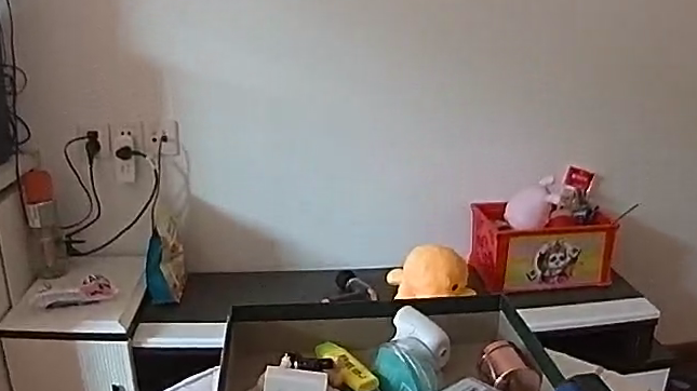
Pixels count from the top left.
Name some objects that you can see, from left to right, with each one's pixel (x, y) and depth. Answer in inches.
1. orange plush toy: [428, 271]; 54.4 in
2. red toy box: [564, 254]; 56.9 in

